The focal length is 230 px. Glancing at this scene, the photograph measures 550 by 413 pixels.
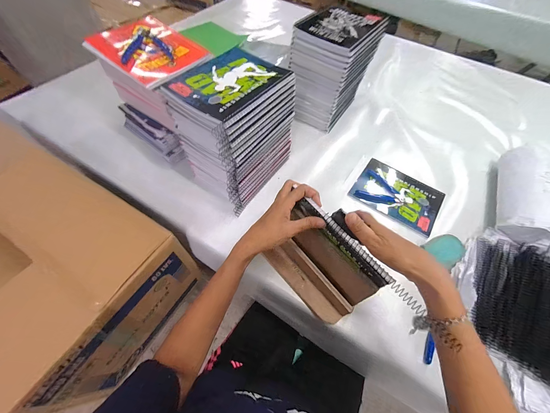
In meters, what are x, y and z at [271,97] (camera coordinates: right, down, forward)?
(-0.006, -0.196, 0.420)

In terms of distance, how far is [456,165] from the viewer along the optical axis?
24.95 inches

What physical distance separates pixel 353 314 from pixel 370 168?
36.2 cm

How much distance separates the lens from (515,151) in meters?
0.57

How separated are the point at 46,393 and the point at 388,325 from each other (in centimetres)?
54.7

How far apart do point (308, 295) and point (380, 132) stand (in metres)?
0.52

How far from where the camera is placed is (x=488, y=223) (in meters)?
0.52

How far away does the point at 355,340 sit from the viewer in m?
0.43

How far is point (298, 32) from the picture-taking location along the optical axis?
0.52 meters

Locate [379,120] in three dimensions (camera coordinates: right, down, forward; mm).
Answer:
(318, -263, 715)

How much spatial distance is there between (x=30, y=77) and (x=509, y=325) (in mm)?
1420

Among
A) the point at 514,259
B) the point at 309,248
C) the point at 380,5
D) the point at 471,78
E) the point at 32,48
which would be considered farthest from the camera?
the point at 380,5

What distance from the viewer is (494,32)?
1789mm

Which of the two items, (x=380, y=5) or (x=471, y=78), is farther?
(x=380, y=5)

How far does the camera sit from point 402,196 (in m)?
0.56

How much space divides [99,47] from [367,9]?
1920mm

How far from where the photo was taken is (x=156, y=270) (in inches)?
17.54

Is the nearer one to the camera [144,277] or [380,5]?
[144,277]

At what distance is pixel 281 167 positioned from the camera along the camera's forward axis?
601 millimetres

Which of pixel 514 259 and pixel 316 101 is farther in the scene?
pixel 316 101

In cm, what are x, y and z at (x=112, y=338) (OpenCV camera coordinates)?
(-29.4, 23.8, 42.3)

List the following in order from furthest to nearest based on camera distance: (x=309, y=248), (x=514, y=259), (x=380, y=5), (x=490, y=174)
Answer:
1. (x=380, y=5)
2. (x=490, y=174)
3. (x=514, y=259)
4. (x=309, y=248)

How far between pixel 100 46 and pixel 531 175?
3.025ft
